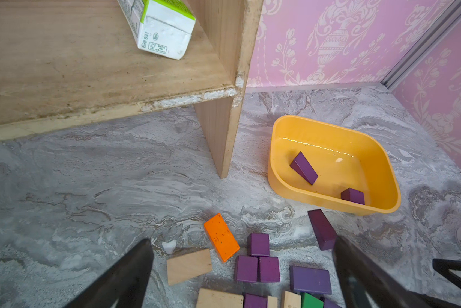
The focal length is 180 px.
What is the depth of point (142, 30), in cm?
15.7
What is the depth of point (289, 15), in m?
0.41
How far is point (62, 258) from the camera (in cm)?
25.8
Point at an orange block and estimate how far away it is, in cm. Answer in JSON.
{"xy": [217, 229], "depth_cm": 28.4}
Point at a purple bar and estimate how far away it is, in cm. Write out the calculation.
Position in the image: (257, 238)
Endpoints: (248, 244), (269, 244)
Span in the image = 269 - 248 = 21 px
Physical span: about 3.3 cm
Distance from the camera = focal length * physical span / span in the image = 180 * 3.3 / 21 = 28.3 cm
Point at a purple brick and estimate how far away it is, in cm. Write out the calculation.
Position in the image: (301, 166)
Endpoints: (294, 158), (317, 177)
Span in the image = sqrt((317 - 294)^2 + (177 - 158)^2) = 30 px
Physical span: about 6.4 cm
Distance from the camera = focal length * physical span / span in the image = 180 * 6.4 / 30 = 38.4 cm
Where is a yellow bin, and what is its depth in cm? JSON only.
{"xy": [348, 159], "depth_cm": 43.6}
